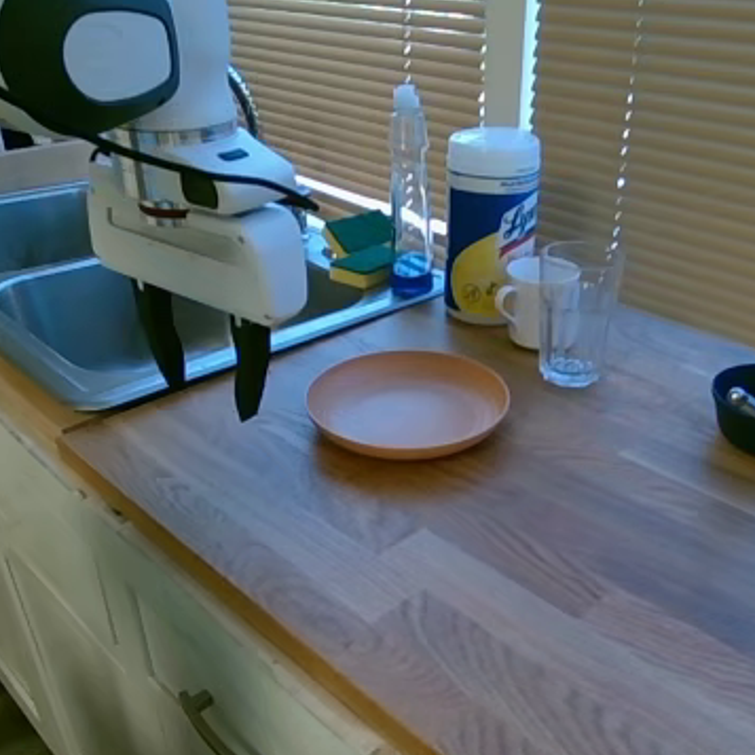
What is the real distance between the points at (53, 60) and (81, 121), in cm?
3.5
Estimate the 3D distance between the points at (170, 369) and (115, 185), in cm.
15.0
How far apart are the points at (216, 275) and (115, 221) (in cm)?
11.1
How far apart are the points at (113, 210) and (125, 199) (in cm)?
2.5
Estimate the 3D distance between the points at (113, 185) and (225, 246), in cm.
11.3
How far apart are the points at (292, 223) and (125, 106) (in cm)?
13.0
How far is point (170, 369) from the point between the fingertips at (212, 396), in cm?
4.3
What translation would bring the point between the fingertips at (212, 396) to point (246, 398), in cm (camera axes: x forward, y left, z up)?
-4.1, -3.6, -0.4
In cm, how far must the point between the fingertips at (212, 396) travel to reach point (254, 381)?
6.1
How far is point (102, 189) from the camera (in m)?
0.614
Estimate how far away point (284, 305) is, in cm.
56.5
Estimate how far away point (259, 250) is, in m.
0.539
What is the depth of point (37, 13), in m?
0.418
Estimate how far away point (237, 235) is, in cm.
54.0
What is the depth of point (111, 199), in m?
0.614
